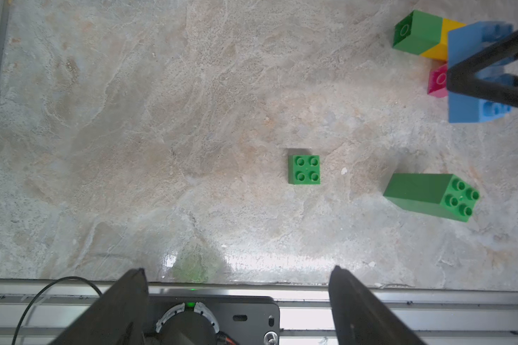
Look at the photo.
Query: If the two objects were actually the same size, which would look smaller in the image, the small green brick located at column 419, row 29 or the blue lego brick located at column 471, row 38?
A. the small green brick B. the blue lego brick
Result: A. the small green brick
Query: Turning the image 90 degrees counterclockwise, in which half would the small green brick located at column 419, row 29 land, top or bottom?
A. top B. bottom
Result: A. top
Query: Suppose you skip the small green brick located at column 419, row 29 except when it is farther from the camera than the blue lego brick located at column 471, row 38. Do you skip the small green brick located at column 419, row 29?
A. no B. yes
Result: A. no
